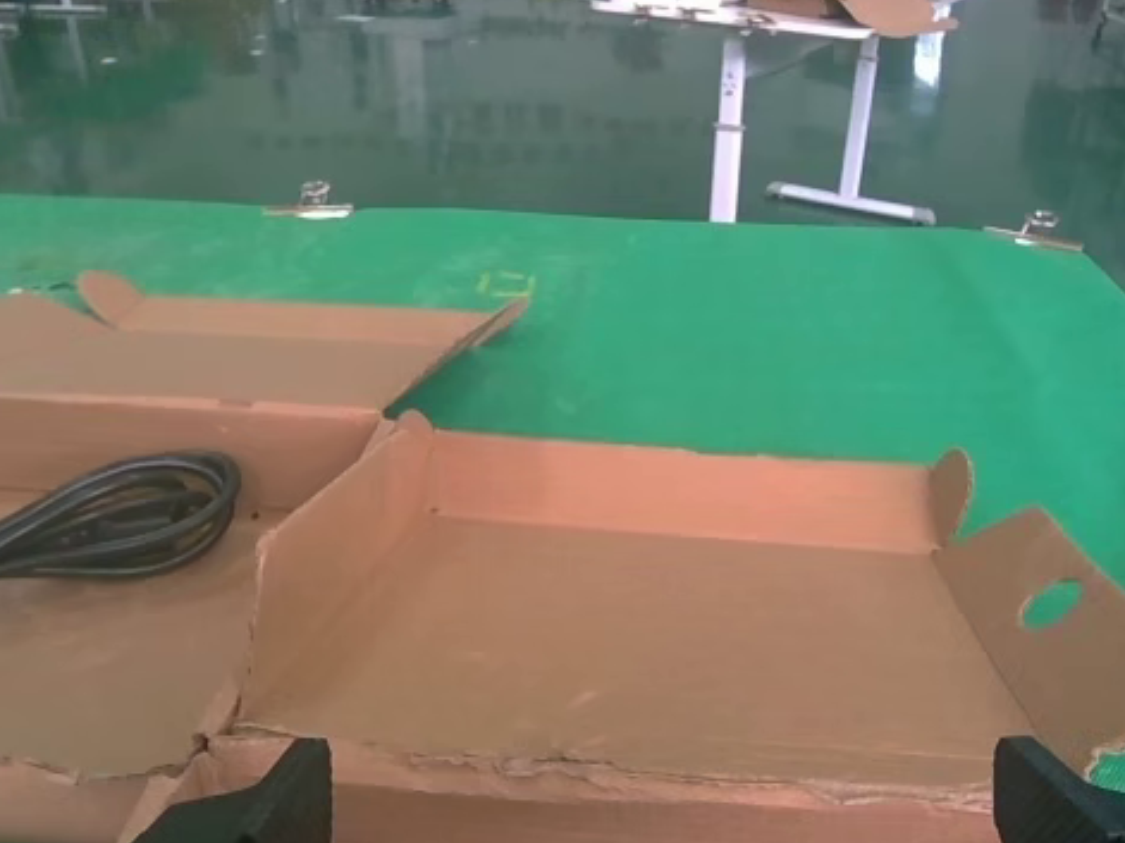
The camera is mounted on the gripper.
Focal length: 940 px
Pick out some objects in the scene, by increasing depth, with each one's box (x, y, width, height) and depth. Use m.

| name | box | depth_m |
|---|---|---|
| metal binder clip | [986, 210, 98, 41] | 0.748 |
| metal binder clip | [265, 179, 89, 41] | 0.765 |

